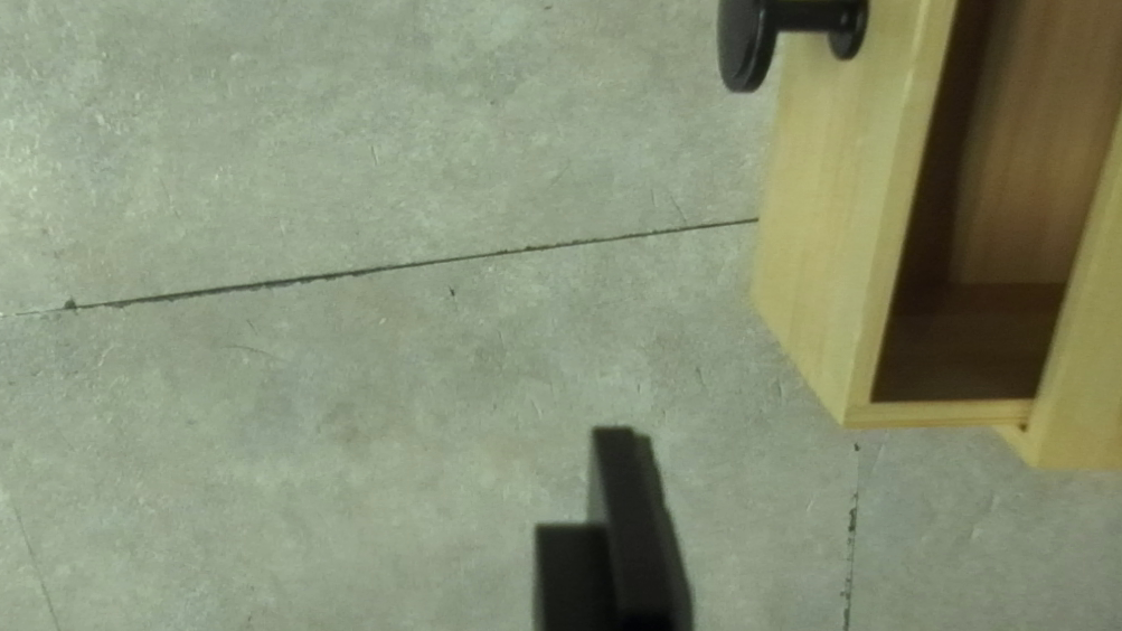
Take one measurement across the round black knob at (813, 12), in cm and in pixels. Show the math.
True span ~ 3.0 cm
Opposite edges: (717, 12), (868, 12)
Apparent span = 868 - 717 = 151 px
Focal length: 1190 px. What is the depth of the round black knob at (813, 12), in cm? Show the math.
Depth = focal length * true span / apparent span = 1190 * 3.0 / 151 = 23.6 cm
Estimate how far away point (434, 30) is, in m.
0.353
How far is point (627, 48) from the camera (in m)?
0.361
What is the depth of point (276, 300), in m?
0.388
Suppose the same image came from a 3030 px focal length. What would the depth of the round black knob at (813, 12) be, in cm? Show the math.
Depth = focal length * true span / apparent span = 3030 * 3.0 / 151 = 60.2 cm
